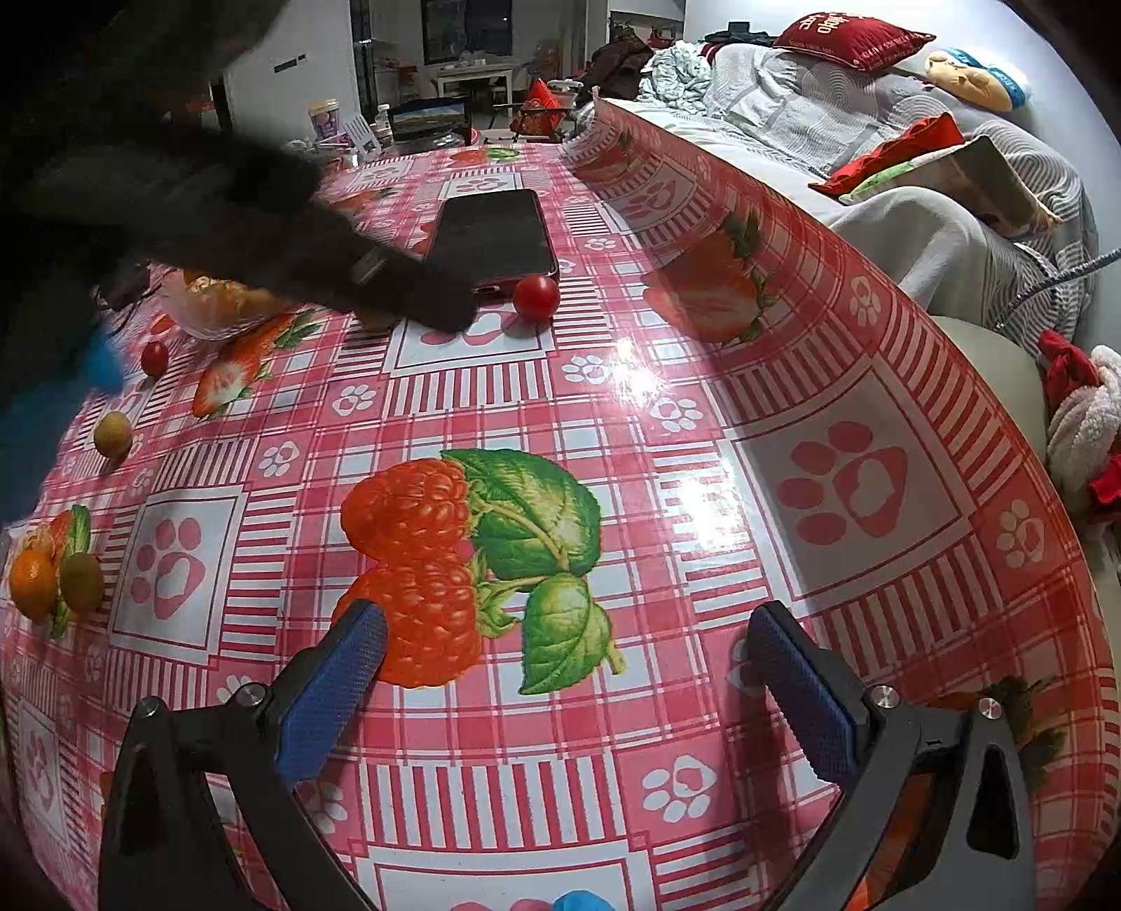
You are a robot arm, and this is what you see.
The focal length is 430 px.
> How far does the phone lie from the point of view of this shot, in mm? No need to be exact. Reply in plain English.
Looks like 225 mm.
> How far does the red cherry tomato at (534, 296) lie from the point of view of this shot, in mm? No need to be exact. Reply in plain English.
Looks like 175 mm.
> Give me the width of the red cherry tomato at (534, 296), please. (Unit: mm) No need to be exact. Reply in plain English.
Around 20 mm across.
